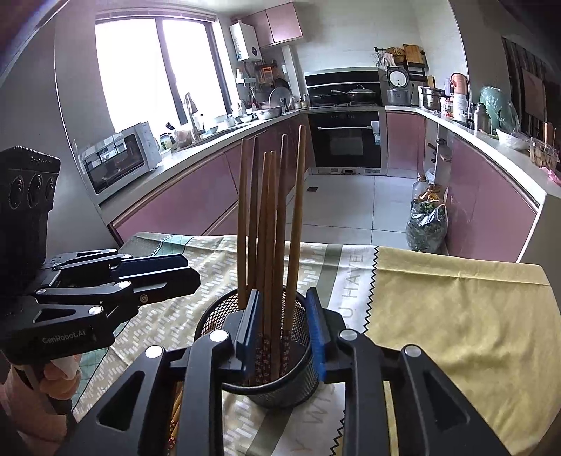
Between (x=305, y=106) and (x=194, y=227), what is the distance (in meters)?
2.090

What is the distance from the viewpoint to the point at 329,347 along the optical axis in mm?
76

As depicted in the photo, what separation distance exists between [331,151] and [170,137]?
1.657 meters

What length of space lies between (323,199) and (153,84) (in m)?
1.837

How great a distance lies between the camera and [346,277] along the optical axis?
0.273 m

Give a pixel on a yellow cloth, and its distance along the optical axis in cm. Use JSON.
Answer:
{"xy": [455, 316], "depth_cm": 18.3}

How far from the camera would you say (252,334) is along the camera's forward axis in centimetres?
8.9

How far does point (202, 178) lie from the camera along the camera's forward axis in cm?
97.2

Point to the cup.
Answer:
[280,388]

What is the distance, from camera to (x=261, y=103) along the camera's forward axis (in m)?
2.094

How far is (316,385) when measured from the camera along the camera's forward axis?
0.172 metres

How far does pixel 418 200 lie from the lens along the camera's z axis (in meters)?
1.262

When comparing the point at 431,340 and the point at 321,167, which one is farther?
the point at 321,167

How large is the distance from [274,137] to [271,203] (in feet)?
5.607

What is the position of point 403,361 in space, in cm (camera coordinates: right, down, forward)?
(4.5, 4.4, 6.1)

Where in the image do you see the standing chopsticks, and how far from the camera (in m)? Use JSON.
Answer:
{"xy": [270, 224], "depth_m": 0.156}

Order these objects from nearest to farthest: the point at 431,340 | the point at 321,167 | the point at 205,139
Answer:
the point at 431,340
the point at 205,139
the point at 321,167

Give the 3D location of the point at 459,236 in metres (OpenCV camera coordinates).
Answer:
(0.947, -0.033, 0.862)

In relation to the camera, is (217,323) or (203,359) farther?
(217,323)

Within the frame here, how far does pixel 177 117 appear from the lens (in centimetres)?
143.0
